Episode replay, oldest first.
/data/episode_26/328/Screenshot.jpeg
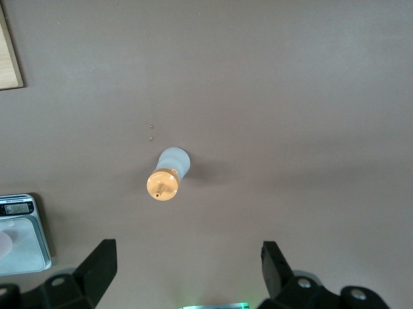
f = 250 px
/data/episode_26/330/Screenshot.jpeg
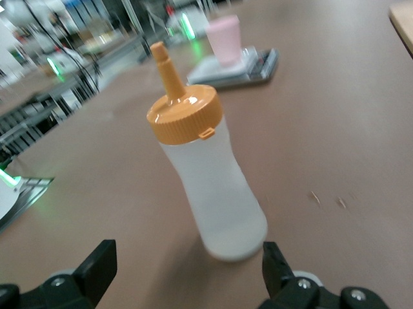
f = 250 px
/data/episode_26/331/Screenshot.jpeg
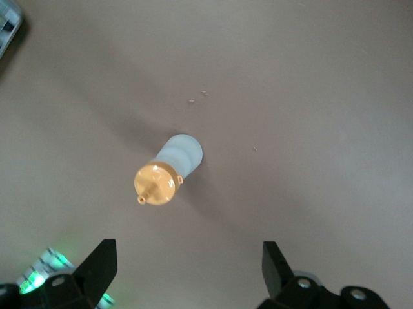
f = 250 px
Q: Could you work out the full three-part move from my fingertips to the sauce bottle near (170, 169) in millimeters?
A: 34 mm left, 26 mm up, 143 mm forward
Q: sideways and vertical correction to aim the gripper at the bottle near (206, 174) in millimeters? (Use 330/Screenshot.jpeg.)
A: 10 mm right, 43 mm up
